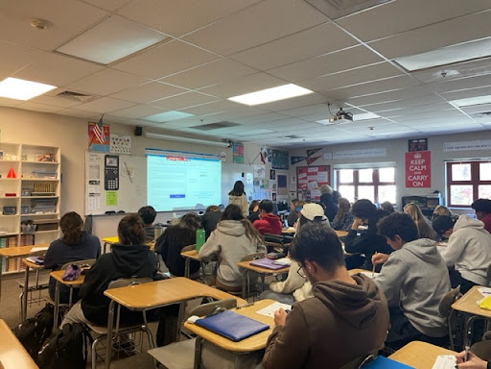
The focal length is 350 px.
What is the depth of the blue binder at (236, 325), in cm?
160.9
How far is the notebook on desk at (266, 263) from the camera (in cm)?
316.8
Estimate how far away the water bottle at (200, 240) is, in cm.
386.3
